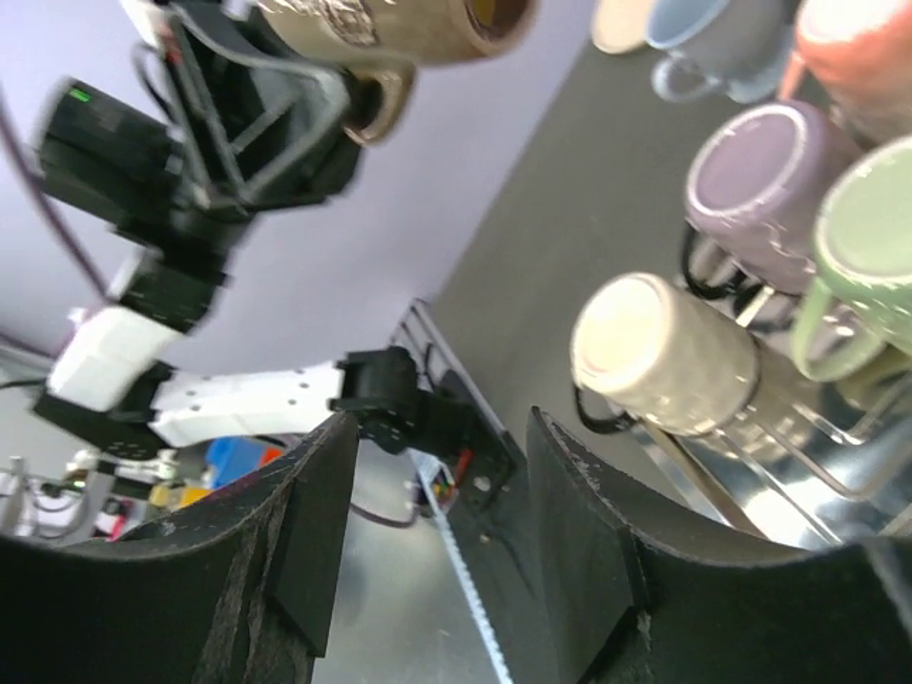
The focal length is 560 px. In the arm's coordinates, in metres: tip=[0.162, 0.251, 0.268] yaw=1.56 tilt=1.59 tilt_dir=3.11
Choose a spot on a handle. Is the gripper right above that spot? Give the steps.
Handle: at (676, 64)
Going straight down, the gripper lands at: (871, 601)
Error right in the picture ≈ 0.067 m, after correcting for the viewing angle (in raw pixels, the point is left of the landing spot)
Error up in the picture ≈ 0.353 m
Picture right, in the arm's axes = (cos(yaw), sin(yaw)) = (cos(1.56), sin(1.56)) = (0.011, 1.000)
Picture up, in the arm's axes = (-sin(yaw), cos(yaw)) = (-1.000, 0.011)
Move = error right × picture right + error up × picture up = 0.067 × (0.011, 1.000) + 0.353 × (-1.000, 0.011) = (-0.352, 0.071) m
Goal = tip + move = (0.162, 0.251) + (-0.352, 0.071) = (-0.190, 0.322) m
Distance to move = √((-0.352)² + 0.071²) = 0.359 m
Lined up (within 0.02 m)? 0.359 ≥ 0.02, so no
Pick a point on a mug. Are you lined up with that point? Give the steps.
Mug: at (378, 39)
Going straight down, the gripper lands at: (871, 601)
Error right in the picture ≈ 0.033 m, after correcting for the viewing angle (in raw pixels, the point is left of the landing spot)
Error up in the picture ≈ 0.110 m
Picture right, in the arm's axes = (cos(yaw), sin(yaw)) = (cos(1.56), sin(1.56)) = (0.011, 1.000)
Picture up, in the arm's axes = (-sin(yaw), cos(yaw)) = (-1.000, 0.011)
Move = error right × picture right + error up × picture up = 0.033 × (0.011, 1.000) + 0.110 × (-1.000, 0.011) = (-0.110, 0.034) m
Goal = tip + move = (0.162, 0.251) + (-0.110, 0.034) = (0.052, 0.285) m
Distance to move = √((-0.110)² + 0.034²) = 0.115 m
Lined up (within 0.02 m)? 0.115 ≥ 0.02, so no
